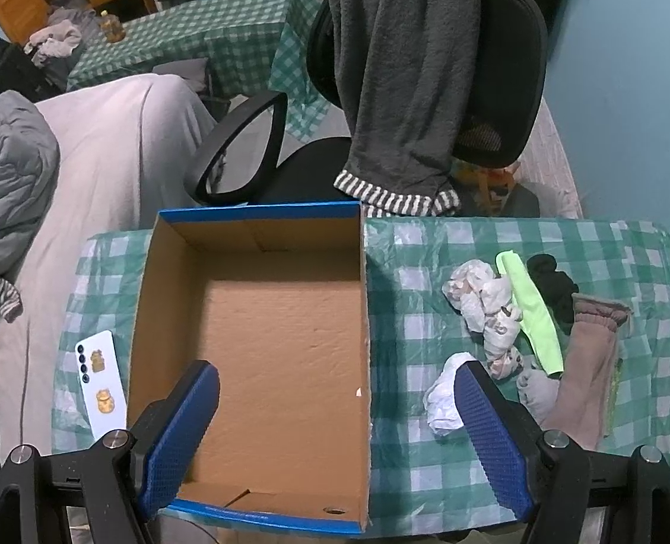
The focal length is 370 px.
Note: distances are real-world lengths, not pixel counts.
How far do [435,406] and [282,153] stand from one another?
126.6 centimetres

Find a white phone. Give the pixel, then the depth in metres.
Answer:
(101,381), 0.405 metres

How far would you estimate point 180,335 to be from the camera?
411 millimetres

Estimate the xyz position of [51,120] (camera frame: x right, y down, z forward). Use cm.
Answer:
(-109.7, -58.1, 99.4)

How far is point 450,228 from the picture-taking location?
1.494 ft

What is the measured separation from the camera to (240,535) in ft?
3.01

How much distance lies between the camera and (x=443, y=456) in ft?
1.18

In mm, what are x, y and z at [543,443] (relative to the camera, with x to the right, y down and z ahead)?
(51, 43, 72)

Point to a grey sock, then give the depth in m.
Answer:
[539, 392], 0.335 m

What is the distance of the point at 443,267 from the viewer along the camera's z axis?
17.29 inches

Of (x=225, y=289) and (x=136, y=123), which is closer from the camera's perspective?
(x=225, y=289)

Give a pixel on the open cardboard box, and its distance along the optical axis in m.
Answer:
[272, 359], 0.411 m

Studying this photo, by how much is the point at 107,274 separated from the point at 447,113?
2.077 feet

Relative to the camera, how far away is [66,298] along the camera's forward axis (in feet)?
2.39

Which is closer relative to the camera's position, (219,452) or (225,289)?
(219,452)

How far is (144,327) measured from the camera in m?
0.34

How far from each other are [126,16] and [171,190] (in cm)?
171.1

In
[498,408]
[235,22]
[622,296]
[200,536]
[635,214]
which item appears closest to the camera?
[498,408]

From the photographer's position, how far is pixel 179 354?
1.326 ft

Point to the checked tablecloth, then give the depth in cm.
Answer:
(634, 253), 42.1 cm

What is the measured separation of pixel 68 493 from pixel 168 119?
3.874ft
